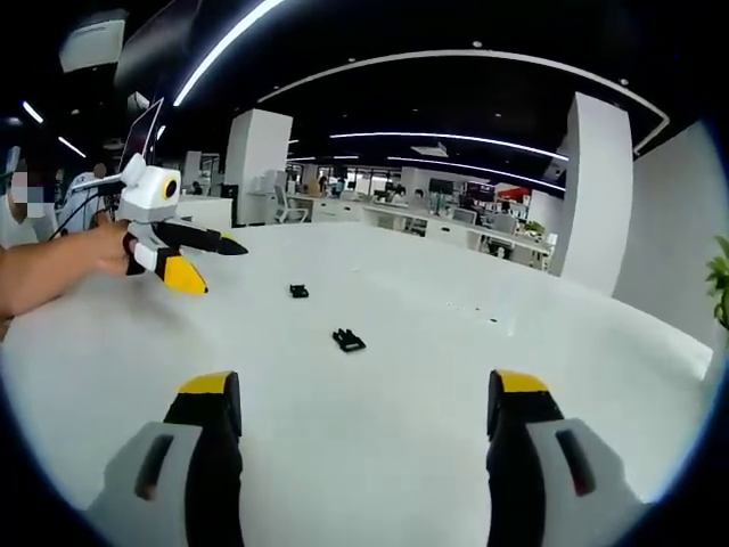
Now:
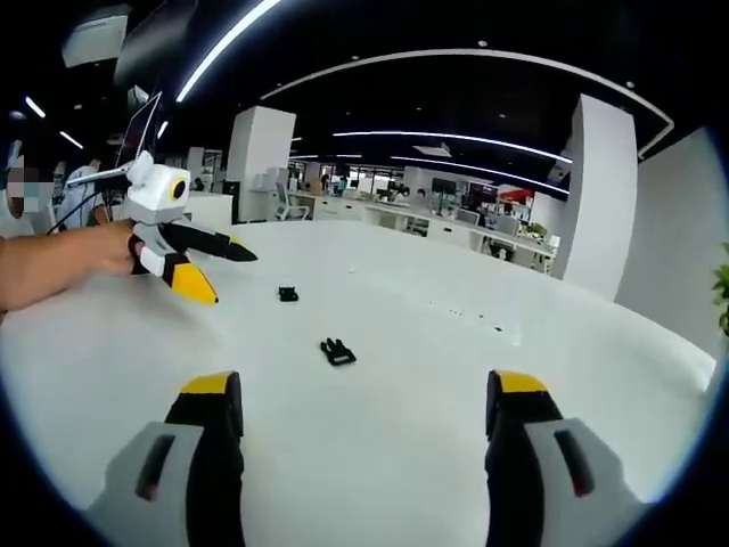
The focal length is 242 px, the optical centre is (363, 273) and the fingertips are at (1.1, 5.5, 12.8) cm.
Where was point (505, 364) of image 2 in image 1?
[505, 364]
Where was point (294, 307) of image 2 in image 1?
[303, 303]
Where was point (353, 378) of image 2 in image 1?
[355, 376]
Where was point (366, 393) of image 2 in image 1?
[366, 391]
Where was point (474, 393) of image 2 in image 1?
[472, 388]
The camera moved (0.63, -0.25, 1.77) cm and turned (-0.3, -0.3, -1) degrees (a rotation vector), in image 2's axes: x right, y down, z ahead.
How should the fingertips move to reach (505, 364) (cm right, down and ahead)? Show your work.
Match in image 1: (505, 364)
Lens distortion: too large to triangulate
Estimated depth: about 19.6 cm
Right of the camera: about 13.9 cm
Down from the camera: about 8.9 cm
From the fingertips = (right, down, depth) - fingertips = (13.9, 8.9, 19.6) - (1.1, 5.5, 12.8) = (12.8, 3.4, 6.8) cm
Would the fingertips close on that exact spot? no
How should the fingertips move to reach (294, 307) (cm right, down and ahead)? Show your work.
Match in image 1: (303, 303)
Lens distortion: small
Corrected for the turn = (303, 303) rotated by (0.3, 0.3, 1) degrees = (304, 301)
Parallax in x = 304 - 294 = 10 px
Pixels from centre = 304 - 363 = -59 px
Depth = (focal length * move right - pixels from centre * move ahead) / parallax = (242 * 0.63 - (-59) * 1.77) / 10 = (152.46 - (-104.43)) / 10 = 256.89 / 10 = 25.7 cm
Right of the camera: about -7.6 cm
Down from the camera: about 3.6 cm
From the fingertips = (right, down, depth) - fingertips = (-7.6, 3.6, 25.7) - (1.1, 5.5, 12.8) = (-8.7, -1.9, 12.9) cm
Would the fingertips close on that exact spot? no
